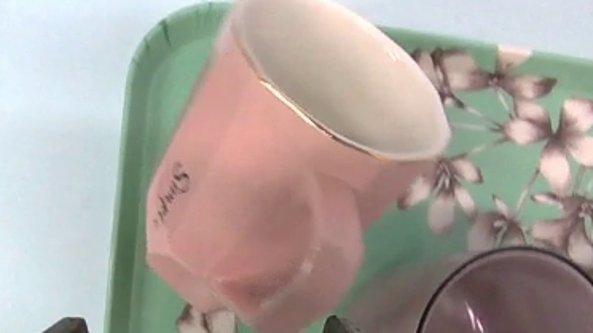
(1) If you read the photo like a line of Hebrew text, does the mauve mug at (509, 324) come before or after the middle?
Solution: Before.
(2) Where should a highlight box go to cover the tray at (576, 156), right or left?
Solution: Right.
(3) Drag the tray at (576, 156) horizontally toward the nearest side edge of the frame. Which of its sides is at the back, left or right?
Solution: Left.
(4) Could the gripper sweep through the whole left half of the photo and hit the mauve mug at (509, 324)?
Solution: No.
